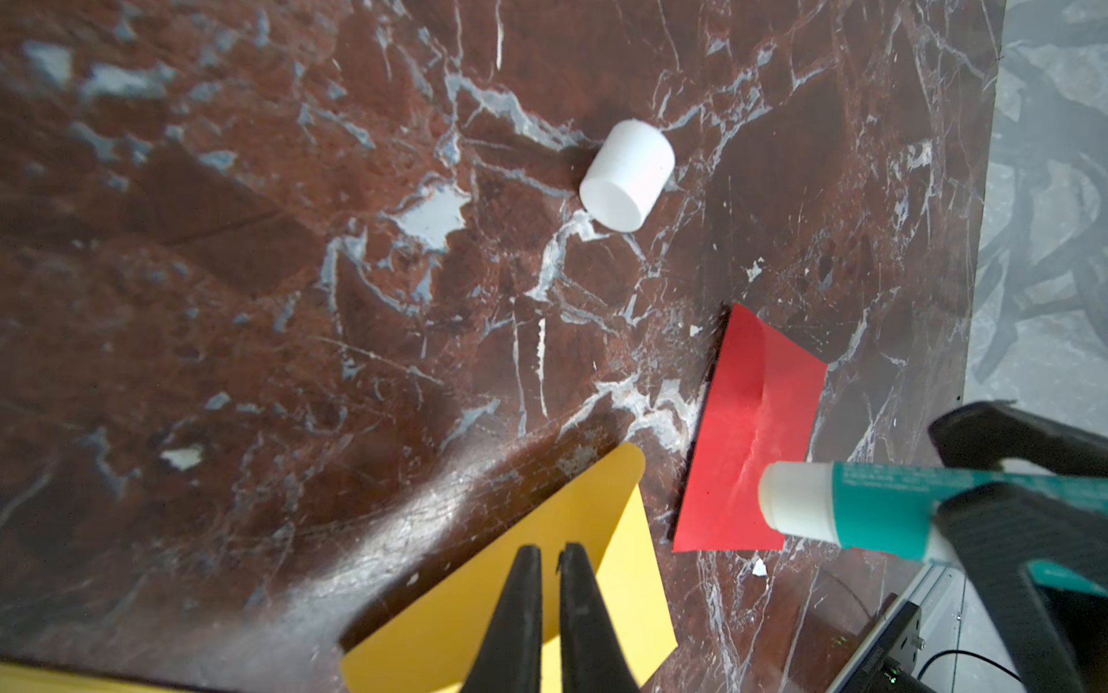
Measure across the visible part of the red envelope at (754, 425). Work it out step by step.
Real size ≈ 11.0 cm
Edge pixels: (723, 550), (779, 332)
Apparent size = √((779 − 723)² + (550 − 332)²) = 225 px
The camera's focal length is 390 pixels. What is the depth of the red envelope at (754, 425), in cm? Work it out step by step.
Depth = focal length × real size ÷ apparent size = 390 × 11.0 ÷ 225 = 19.1 cm
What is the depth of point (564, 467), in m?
0.142
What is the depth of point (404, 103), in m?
0.102
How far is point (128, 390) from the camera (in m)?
0.080
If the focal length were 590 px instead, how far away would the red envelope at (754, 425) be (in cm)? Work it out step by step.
Depth = focal length × real size ÷ apparent size = 590 × 11.0 ÷ 225 = 28.8 cm
